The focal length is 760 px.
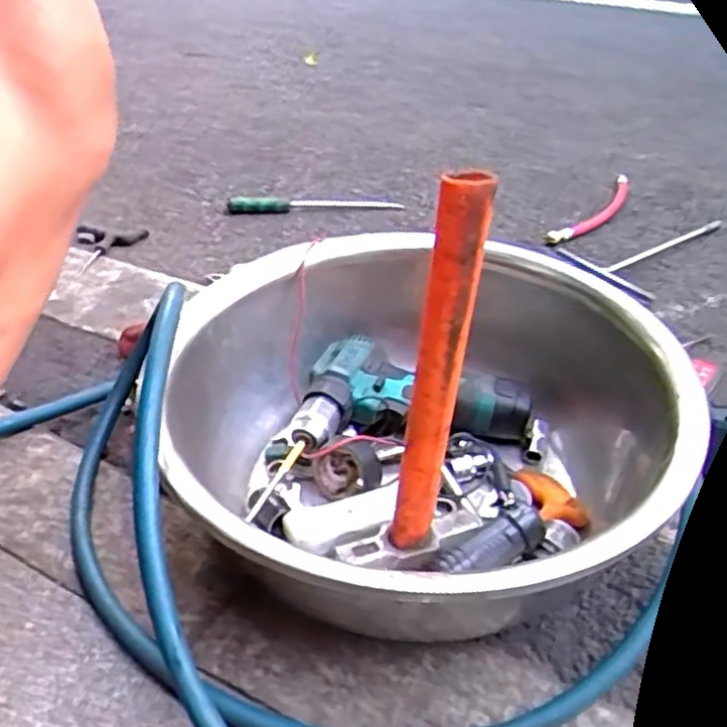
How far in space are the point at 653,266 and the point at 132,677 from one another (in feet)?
2.671

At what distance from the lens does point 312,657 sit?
541 millimetres

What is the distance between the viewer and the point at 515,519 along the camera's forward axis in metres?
0.566

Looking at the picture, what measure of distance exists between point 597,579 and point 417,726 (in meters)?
0.187

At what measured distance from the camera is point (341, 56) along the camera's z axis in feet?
6.360

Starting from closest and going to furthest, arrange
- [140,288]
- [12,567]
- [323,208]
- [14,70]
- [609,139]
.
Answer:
[14,70] < [12,567] < [140,288] < [323,208] < [609,139]

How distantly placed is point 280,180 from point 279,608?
839mm

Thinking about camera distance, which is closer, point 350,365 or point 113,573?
point 113,573

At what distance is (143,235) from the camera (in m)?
1.059

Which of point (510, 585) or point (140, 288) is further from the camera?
point (140, 288)

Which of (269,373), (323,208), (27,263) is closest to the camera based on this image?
(27,263)

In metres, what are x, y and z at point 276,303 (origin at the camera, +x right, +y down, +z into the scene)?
(-0.083, -0.057, 0.725)

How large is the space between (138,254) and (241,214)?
0.174 metres

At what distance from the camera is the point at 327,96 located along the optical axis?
1608 millimetres

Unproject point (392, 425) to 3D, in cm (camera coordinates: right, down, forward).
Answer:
(2.7, 5.7, 70.3)

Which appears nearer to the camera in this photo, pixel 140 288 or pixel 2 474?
pixel 2 474

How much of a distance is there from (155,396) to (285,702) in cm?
22.4

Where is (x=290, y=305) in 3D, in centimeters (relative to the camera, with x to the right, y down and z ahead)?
(-7.1, -5.6, 73.7)

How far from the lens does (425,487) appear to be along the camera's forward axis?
0.536 meters

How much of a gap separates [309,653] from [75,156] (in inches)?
14.60

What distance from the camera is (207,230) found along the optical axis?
1.109 m

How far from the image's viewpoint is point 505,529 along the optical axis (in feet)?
1.857

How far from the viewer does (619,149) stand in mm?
1363
